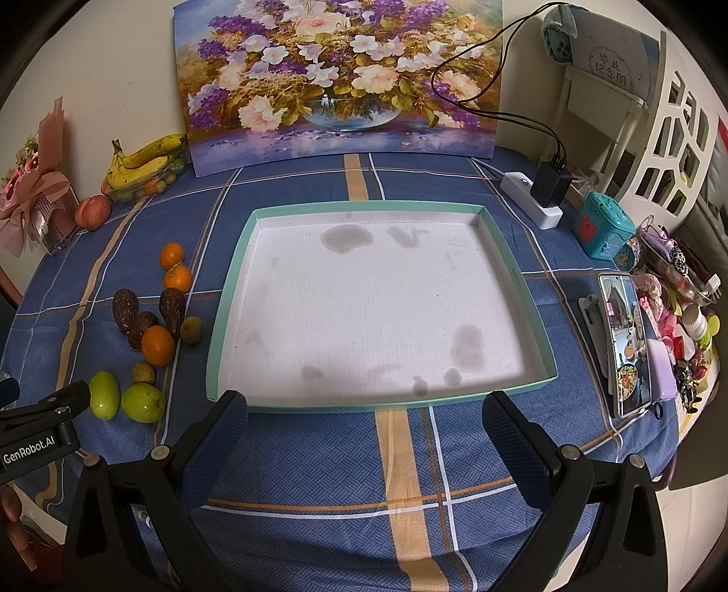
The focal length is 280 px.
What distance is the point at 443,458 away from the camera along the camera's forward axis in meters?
0.184

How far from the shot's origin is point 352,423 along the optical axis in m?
0.202

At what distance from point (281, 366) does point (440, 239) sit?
222mm

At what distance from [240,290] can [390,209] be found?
7.49 inches

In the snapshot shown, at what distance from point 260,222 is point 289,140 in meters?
0.210

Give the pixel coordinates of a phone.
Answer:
(621, 346)

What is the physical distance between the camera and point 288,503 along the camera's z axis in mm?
163

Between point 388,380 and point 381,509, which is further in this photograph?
point 388,380

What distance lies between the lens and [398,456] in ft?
0.611

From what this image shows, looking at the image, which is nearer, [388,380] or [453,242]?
[388,380]

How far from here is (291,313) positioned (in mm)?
253

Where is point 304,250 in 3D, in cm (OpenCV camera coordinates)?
(-6.4, -6.9, 29.7)

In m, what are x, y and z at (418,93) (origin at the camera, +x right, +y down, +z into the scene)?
(0.095, -0.371, 0.358)

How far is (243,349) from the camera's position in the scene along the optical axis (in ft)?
0.762

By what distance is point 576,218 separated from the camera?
33.0 cm

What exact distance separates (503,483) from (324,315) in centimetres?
21.3

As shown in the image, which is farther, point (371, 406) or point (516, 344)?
point (516, 344)

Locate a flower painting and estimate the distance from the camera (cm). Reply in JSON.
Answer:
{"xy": [339, 78], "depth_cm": 33.2}

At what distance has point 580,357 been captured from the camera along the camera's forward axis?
226mm
